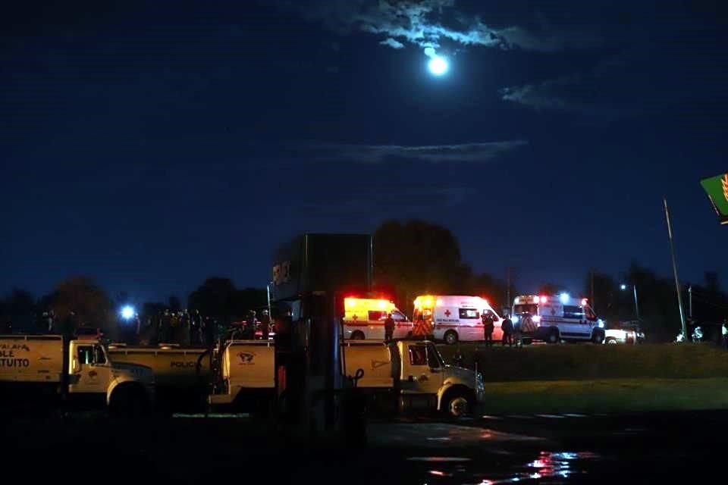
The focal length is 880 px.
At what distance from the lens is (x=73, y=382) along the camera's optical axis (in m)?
26.3

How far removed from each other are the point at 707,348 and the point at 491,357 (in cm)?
1118

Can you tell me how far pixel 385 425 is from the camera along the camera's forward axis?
23.2m

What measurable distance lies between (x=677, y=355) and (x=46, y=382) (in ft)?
91.0

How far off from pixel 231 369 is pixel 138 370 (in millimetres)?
3025

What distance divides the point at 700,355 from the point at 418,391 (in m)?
20.7

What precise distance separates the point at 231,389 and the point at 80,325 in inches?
878

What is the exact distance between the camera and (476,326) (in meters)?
41.3

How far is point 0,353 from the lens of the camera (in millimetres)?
26375

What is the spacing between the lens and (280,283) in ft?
65.3

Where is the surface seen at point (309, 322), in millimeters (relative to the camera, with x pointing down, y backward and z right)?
(1642, -18141, -1128)

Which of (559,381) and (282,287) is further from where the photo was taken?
(559,381)

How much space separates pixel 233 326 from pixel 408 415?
13.8 m

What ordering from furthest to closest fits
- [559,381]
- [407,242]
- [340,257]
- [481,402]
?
1. [407,242]
2. [559,381]
3. [481,402]
4. [340,257]

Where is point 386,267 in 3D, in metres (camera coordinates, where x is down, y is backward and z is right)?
(2.15, -76.94, 1.95)

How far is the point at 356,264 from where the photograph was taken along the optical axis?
57.9 ft

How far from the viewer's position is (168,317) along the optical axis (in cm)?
3403

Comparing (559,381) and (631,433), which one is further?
(559,381)

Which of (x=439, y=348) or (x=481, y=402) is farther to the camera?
(x=439, y=348)

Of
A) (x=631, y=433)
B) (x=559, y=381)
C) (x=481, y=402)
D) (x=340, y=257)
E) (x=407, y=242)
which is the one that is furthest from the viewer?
(x=407, y=242)

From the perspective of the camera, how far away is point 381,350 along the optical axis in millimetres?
25812

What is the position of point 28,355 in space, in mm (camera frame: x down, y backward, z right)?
(3374, -26484, -10054)

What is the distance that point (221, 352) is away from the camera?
85.4 ft
